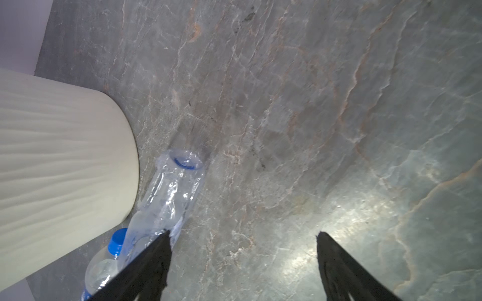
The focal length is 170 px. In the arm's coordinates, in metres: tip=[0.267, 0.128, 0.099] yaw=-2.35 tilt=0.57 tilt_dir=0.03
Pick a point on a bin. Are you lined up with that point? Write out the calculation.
Bin: pixel (65, 156)
Spot straight below the gripper: (278, 190)
Error right in the image ≈ -0.201 m
Error up in the image ≈ 0.034 m
Image right, in the arm's axes = (cos(yaw), sin(yaw)) = (cos(-2.35), sin(-2.35)) = (-0.703, -0.711)
Image up, in the arm's axes = (-sin(yaw), cos(yaw)) = (0.711, -0.703)
Move = error right * image right + error up * image up = -0.201 * (-0.703, -0.711) + 0.034 * (0.711, -0.703) = (0.165, 0.119) m
Target = tip + move = (0.267, 0.128) + (0.165, 0.119) = (0.432, 0.247) m
Length of the move = sqrt(0.165^2 + 0.119^2) = 0.203 m
Lined up (within 0.02 m)? 0.203 >= 0.02, so no
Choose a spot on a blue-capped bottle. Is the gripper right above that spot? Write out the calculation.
Blue-capped bottle: pixel (104, 268)
Spot straight below the gripper: (278, 190)
Error right in the image ≈ -0.223 m
Error up in the image ≈ -0.116 m
Image right, in the arm's axes = (cos(yaw), sin(yaw)) = (cos(-2.35), sin(-2.35)) = (-0.703, -0.711)
Image up, in the arm's axes = (-sin(yaw), cos(yaw)) = (0.711, -0.703)
Move = error right * image right + error up * image up = -0.223 * (-0.703, -0.711) + (-0.116) * (0.711, -0.703) = (0.074, 0.240) m
Target = tip + move = (0.267, 0.128) + (0.074, 0.240) = (0.341, 0.368) m
Length of the move = sqrt(0.074^2 + 0.240^2) = 0.251 m
Lined up (within 0.02 m)? 0.251 >= 0.02, so no
